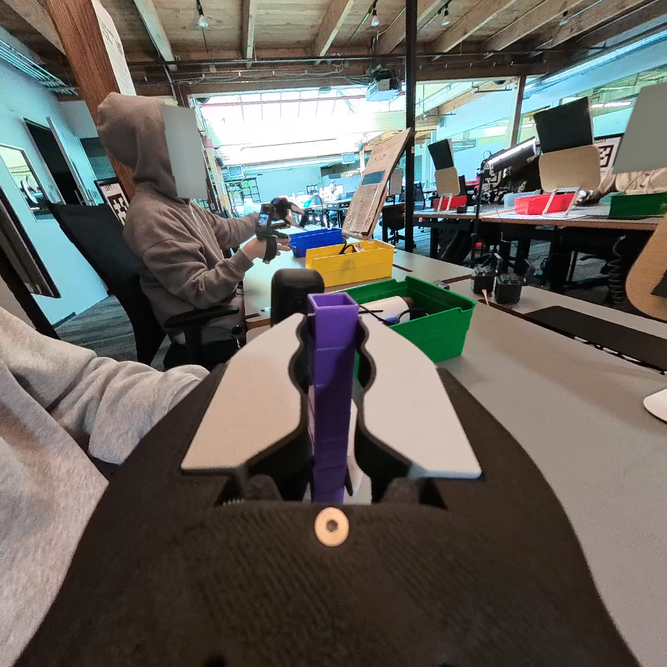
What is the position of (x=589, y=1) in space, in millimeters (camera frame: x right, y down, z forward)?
(3976, -5163, 4348)

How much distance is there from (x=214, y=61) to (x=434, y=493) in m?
6.345

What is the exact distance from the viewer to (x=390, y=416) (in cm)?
7.7

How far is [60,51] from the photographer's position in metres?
3.974

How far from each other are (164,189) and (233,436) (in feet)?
3.552

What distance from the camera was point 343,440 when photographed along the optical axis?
149mm

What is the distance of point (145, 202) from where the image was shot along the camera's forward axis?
0.855 m

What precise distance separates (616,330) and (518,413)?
1.087 feet

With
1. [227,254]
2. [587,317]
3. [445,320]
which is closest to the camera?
[445,320]

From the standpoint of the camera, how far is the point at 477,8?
4.384 metres

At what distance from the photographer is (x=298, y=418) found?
0.076 metres

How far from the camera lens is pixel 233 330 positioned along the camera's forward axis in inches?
39.63

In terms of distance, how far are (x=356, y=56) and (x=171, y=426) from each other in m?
6.660

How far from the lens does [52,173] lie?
386.3cm

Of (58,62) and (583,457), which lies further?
(58,62)

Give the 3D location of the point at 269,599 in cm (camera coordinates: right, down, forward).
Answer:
(-1.0, 4.0, 4.2)

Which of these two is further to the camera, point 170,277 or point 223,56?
point 223,56

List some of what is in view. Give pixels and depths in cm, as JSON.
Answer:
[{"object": "yellow plastic bin", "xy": [348, 267], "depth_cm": 93.1}, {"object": "green plastic bin", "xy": [429, 324], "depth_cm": 44.1}]
